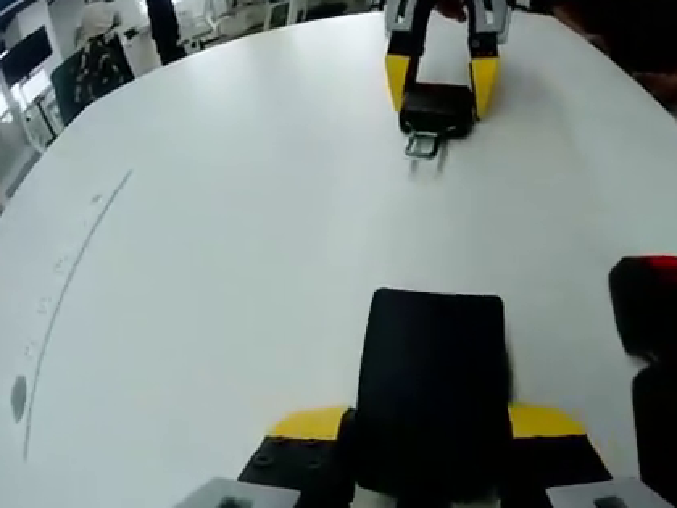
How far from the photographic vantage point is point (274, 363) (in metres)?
0.164

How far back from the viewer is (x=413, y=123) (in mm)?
232

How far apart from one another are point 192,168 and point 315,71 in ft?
0.641

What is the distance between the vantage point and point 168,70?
650mm

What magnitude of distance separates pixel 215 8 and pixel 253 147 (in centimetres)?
417.2

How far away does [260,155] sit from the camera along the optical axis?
28.2cm

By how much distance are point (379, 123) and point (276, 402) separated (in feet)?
0.735

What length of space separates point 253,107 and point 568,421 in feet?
1.264

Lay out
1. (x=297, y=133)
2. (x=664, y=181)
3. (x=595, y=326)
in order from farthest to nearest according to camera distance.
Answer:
(x=297, y=133) → (x=664, y=181) → (x=595, y=326)

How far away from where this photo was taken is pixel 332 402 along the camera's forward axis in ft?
0.476

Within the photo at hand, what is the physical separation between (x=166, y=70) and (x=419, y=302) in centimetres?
83.4

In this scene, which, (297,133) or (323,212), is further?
(297,133)

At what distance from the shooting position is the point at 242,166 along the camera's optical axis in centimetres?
27.8

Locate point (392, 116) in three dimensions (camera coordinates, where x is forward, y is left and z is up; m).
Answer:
(0.274, -0.042, 0.117)

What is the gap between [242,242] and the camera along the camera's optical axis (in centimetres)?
22.1

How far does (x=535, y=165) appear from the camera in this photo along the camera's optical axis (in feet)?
0.661

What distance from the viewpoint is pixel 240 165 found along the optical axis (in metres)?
0.280

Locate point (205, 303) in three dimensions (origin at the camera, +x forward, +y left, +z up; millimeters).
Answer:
(198, 83, -30)

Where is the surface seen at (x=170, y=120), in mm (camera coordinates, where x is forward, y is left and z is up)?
(410, 244, 176)

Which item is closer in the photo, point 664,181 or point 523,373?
point 523,373

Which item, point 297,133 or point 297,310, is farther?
point 297,133

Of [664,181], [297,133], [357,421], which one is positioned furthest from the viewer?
[297,133]

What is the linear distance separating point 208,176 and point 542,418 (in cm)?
29.3
